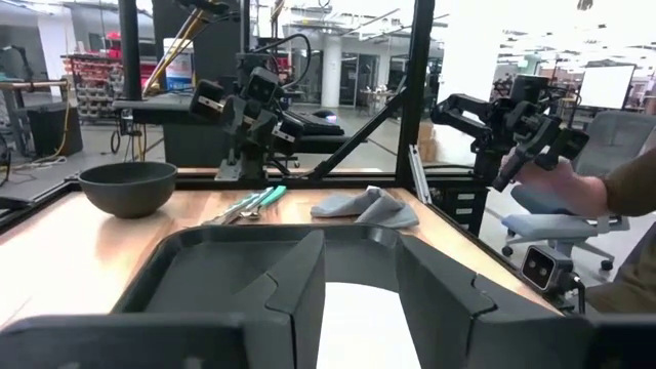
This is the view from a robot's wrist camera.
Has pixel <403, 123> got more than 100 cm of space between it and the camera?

No.

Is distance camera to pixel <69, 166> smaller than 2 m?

No.

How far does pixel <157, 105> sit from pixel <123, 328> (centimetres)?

Approximately 114.5 cm.

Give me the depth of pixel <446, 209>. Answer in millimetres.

Approximately 827 mm.

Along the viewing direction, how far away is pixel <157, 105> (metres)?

Approximately 1.021 m.

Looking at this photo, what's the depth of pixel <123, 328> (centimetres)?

Approximately 3.5 cm.

